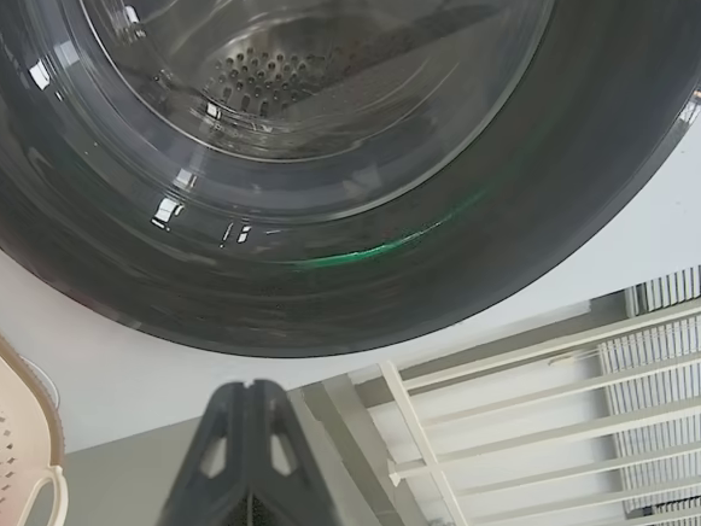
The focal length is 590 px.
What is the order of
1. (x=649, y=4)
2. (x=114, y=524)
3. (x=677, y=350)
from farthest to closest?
(x=677, y=350), (x=114, y=524), (x=649, y=4)

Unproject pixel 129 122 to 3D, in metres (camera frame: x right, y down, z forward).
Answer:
(-0.151, -0.097, 0.393)

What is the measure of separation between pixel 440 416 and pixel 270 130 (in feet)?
5.13

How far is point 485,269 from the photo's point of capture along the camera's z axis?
1.308ft

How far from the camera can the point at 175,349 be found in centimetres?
47.3

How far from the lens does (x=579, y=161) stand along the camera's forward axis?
1.193ft

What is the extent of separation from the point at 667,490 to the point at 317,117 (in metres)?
2.11

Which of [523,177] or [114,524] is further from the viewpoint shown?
[114,524]

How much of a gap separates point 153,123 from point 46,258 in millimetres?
118

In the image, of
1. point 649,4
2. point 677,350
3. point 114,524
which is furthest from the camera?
point 677,350

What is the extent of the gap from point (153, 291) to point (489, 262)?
22.2 cm

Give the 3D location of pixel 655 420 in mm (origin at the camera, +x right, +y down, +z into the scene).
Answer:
(864, 455, 1811)

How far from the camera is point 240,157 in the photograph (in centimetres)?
41.1

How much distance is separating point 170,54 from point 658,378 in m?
1.74

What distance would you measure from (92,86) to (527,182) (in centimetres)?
28.3

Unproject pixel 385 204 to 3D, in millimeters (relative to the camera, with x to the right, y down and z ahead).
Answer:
(22, -37, 391)

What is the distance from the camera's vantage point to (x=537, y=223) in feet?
1.25

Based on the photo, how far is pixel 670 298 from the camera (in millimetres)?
1620

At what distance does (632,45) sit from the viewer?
33.3 cm

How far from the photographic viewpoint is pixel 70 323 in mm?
453

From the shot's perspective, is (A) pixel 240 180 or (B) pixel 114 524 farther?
(B) pixel 114 524

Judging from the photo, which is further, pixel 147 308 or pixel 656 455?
pixel 656 455

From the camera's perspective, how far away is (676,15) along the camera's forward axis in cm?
32.0
